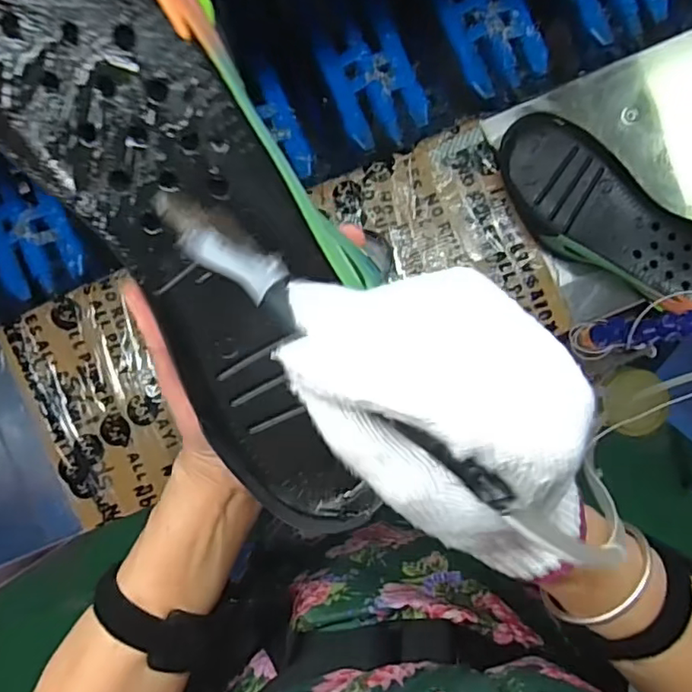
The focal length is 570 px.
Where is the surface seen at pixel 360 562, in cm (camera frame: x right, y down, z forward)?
(1.1, 15.9, 41.5)

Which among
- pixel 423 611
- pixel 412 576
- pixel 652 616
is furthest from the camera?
pixel 412 576

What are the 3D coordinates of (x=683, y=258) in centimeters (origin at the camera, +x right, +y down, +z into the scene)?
(34.1, -8.7, 56.6)

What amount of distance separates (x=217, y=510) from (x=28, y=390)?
414 mm

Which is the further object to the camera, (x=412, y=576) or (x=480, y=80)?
(x=480, y=80)

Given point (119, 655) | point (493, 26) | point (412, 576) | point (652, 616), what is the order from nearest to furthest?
point (652, 616)
point (119, 655)
point (412, 576)
point (493, 26)

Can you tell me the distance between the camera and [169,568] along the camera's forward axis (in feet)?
1.060

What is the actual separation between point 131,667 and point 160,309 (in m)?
0.207

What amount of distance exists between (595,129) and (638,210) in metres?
0.099

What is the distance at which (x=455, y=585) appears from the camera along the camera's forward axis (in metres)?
0.381

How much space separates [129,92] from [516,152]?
0.451 meters

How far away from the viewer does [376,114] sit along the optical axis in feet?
2.093

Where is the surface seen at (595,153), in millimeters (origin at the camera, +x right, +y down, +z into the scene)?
(255, -194, 578)

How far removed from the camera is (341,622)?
0.359m

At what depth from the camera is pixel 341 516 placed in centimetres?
30.2

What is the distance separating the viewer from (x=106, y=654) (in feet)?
1.037

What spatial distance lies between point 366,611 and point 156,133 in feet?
0.961

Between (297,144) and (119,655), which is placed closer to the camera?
(119,655)

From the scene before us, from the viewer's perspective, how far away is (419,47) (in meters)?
0.799

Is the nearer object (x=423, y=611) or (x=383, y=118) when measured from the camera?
(x=423, y=611)

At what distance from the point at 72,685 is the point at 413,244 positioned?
0.467 metres

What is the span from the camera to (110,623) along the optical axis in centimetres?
32.5

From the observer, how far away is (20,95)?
21.5 centimetres
